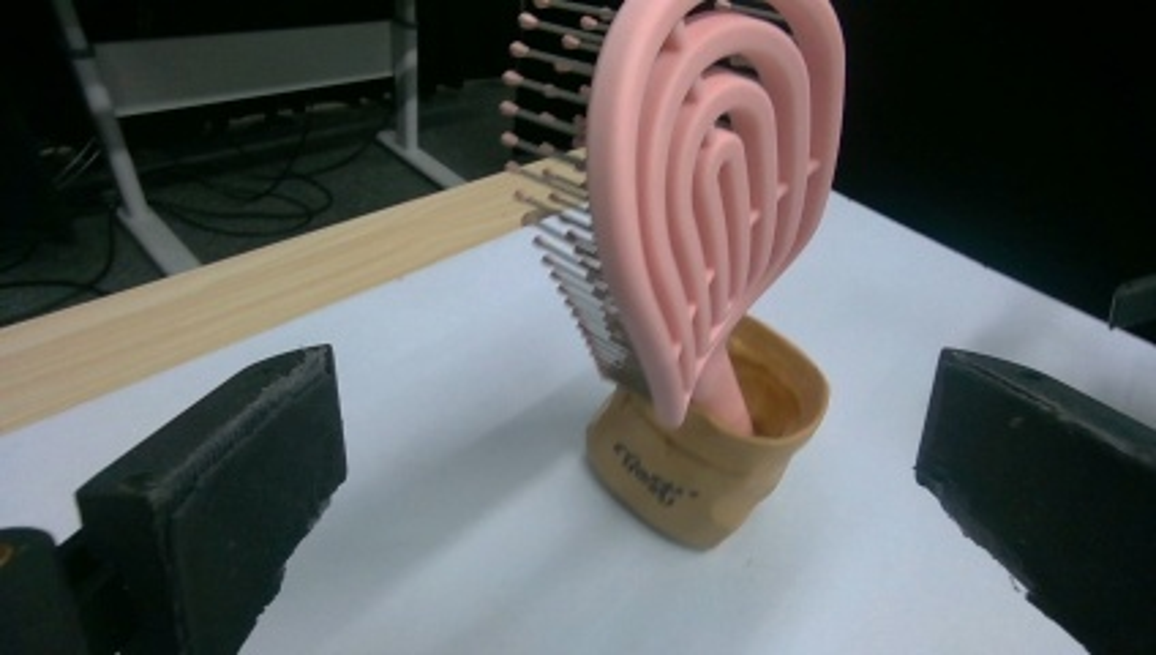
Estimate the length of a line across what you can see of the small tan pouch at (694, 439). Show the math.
Physical size ≈ 9.7 cm
Edges: (631, 509), (785, 340)
Size in pixels = sqrt((785 - 631)^2 + (509 - 340)^2) = 229 px
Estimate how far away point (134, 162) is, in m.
1.575
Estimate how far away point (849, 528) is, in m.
0.277
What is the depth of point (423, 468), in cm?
26.3
